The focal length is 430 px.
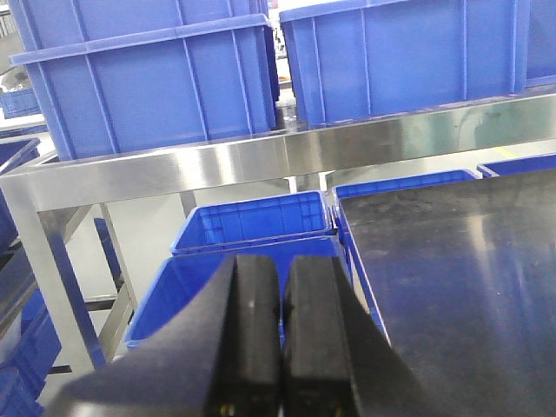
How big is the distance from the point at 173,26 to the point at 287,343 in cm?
56.6

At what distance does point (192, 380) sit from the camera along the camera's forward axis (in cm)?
6.3

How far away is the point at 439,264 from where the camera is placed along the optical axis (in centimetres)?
41.0

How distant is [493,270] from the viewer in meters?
0.387

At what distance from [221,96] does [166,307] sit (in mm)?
545

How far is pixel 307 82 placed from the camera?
24.04 inches

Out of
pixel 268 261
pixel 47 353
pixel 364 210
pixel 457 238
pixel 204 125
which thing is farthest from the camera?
pixel 47 353

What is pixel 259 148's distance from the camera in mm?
575

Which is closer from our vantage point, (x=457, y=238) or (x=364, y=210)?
(x=457, y=238)

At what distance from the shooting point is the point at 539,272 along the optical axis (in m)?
0.375

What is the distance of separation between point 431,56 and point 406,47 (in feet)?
0.126

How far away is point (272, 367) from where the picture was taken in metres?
0.083

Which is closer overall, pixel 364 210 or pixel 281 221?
pixel 364 210

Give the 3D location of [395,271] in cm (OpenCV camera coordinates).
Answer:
(12.1, 7.9, 41.0)

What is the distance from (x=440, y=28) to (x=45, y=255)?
64.6 centimetres

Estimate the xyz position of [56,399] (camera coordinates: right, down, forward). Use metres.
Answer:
(-0.030, 0.029, 0.060)

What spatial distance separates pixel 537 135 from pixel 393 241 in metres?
0.263

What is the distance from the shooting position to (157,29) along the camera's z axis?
57.9 cm

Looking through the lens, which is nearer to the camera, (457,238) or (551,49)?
(457,238)

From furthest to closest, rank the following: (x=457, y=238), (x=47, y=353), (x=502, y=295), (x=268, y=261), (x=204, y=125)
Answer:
1. (x=47, y=353)
2. (x=204, y=125)
3. (x=457, y=238)
4. (x=502, y=295)
5. (x=268, y=261)

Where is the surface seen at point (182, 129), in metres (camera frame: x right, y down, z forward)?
(-0.126, -0.085, 0.622)

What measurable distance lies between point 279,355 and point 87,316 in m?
0.707

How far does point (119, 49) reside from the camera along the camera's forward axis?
1.921 ft
